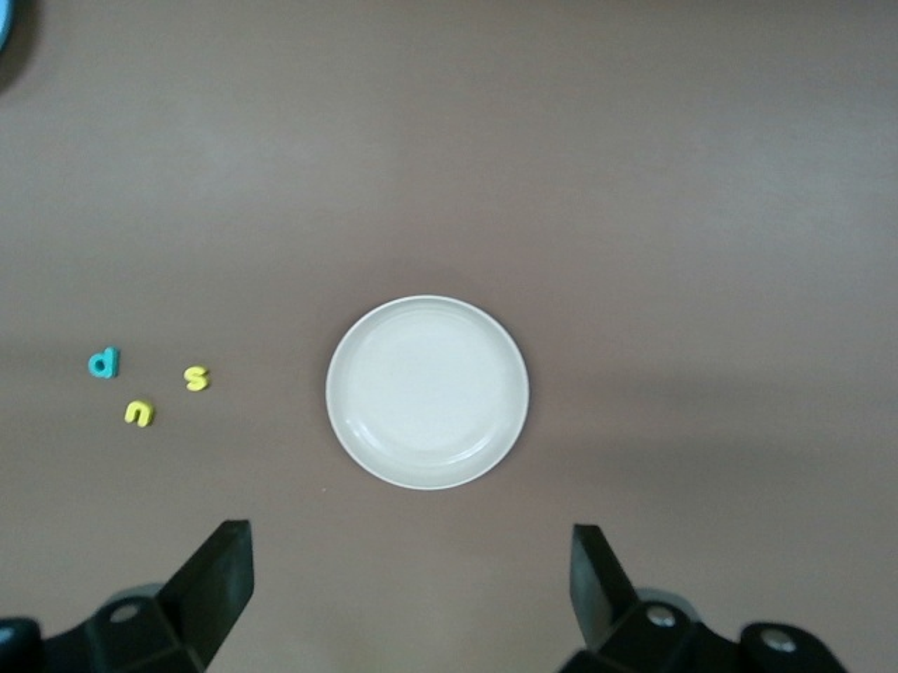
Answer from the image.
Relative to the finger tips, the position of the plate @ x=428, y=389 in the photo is higher.
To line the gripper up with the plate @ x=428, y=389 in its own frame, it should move 1.0 cm to the left and 3.6 cm down.
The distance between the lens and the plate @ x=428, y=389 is 55.2 cm.
